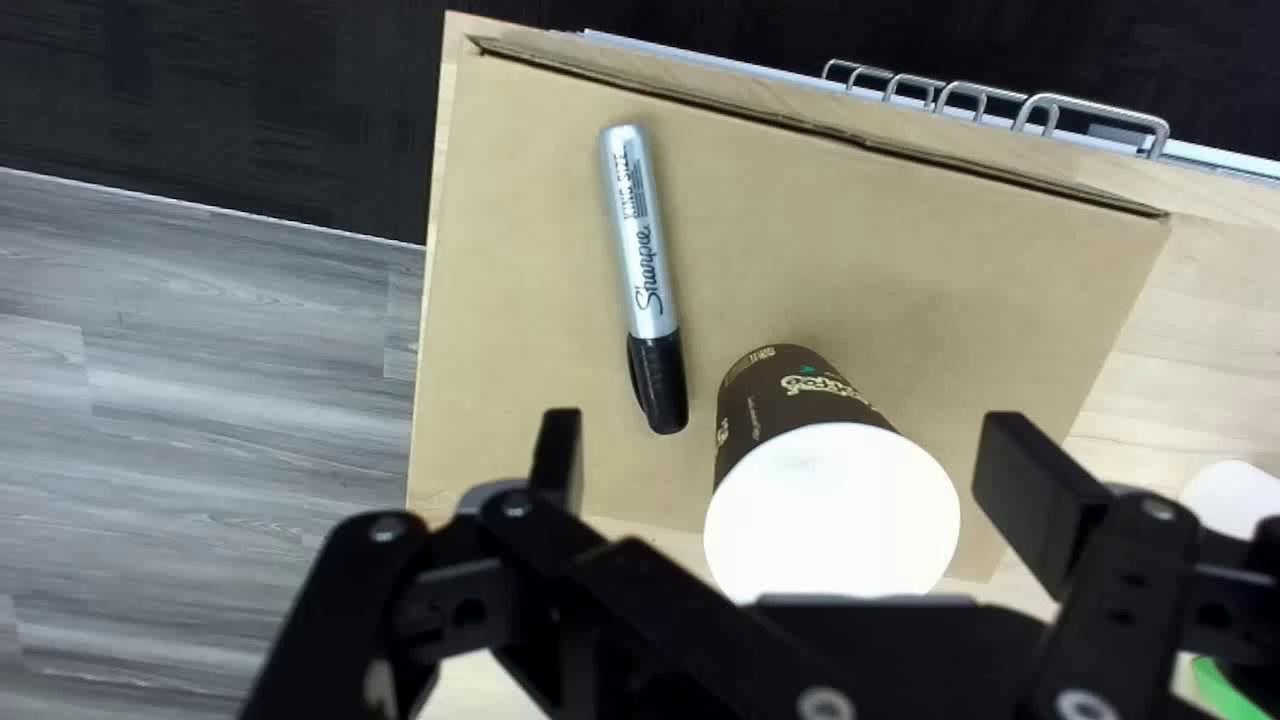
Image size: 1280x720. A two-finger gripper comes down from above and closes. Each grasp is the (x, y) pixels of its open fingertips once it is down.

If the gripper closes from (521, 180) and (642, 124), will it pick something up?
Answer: No

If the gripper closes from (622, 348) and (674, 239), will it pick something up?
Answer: No

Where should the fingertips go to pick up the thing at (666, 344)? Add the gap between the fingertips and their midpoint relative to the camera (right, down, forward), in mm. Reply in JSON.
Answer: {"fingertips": [[591, 320], [705, 270]], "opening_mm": 56, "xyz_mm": [2, -30, 329]}

